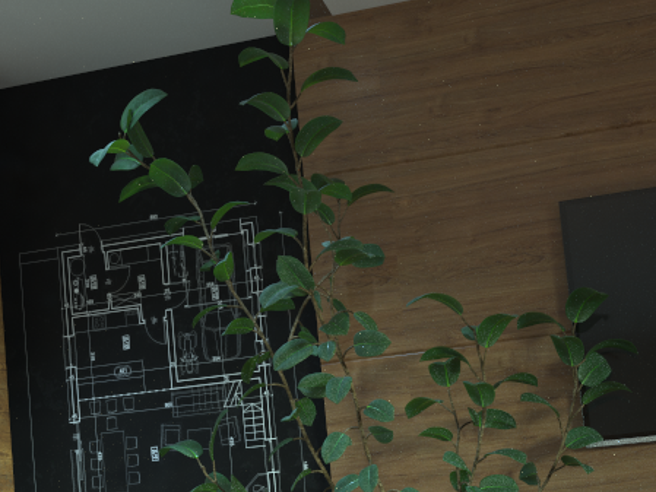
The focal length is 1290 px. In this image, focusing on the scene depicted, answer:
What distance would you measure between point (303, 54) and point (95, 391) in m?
2.03

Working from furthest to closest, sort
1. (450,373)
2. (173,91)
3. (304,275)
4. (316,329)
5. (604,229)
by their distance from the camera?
(173,91), (316,329), (604,229), (450,373), (304,275)

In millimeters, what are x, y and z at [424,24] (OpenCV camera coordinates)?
(469, -1075, 6560)

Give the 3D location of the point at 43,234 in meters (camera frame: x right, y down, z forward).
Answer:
(-1.53, -0.06, 6.95)

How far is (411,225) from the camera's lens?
6374 millimetres

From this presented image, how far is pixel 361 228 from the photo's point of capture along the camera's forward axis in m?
6.43

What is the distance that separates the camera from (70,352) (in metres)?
6.78

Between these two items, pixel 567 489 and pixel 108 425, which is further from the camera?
pixel 108 425

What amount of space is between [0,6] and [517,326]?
2.84 m

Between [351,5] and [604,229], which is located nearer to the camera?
[604,229]

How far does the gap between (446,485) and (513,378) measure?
80 centimetres

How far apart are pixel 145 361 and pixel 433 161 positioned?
178 cm

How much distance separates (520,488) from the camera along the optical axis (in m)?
5.99

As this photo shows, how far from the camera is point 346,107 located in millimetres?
6573

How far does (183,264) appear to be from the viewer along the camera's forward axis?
265 inches

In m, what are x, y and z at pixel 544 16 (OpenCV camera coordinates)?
(1.03, -1.08, 6.42)

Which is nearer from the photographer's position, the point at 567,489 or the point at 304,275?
the point at 304,275

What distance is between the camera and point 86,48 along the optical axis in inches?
267

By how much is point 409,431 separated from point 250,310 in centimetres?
105

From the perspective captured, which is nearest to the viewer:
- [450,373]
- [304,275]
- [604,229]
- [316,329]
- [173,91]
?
[304,275]

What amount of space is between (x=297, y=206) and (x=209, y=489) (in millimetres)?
1552

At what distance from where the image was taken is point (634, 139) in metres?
6.20

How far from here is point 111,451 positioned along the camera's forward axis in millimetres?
6615
